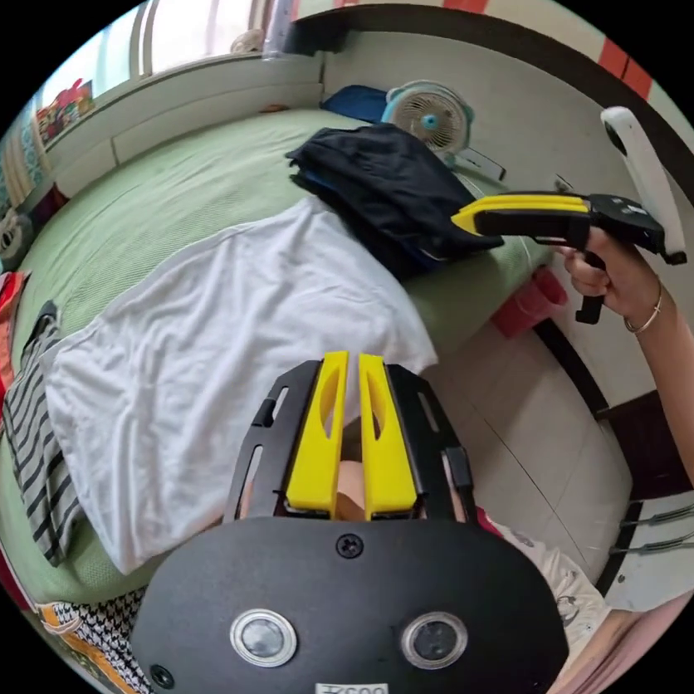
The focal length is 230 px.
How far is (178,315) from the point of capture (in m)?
0.29

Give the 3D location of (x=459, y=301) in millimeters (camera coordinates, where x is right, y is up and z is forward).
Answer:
(193, 81, 374)

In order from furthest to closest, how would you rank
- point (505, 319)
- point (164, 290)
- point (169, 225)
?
1. point (505, 319)
2. point (169, 225)
3. point (164, 290)

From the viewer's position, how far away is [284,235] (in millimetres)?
367

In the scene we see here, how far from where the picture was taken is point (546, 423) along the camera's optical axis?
797 mm

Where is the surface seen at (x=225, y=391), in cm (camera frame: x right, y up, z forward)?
(-14.4, -5.0, 25.1)

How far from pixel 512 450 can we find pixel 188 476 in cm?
104.2

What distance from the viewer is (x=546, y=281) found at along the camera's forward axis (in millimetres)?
800

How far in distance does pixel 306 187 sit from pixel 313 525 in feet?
1.81

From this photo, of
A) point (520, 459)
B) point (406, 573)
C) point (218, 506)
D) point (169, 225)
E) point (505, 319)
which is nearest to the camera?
point (406, 573)

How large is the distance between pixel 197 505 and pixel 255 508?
0.25 m

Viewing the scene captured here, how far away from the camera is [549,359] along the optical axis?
0.96 m

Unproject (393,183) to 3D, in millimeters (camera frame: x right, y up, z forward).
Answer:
(62, 227, 276)

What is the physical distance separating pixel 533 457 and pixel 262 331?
111.5cm

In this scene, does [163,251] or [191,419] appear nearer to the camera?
[191,419]

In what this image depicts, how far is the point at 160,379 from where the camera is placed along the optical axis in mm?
249

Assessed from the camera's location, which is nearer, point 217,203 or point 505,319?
point 217,203

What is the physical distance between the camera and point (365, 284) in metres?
0.33

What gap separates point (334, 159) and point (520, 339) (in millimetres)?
1144

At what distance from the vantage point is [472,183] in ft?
1.89

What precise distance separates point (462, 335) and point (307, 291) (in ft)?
0.90

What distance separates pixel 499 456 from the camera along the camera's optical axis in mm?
723
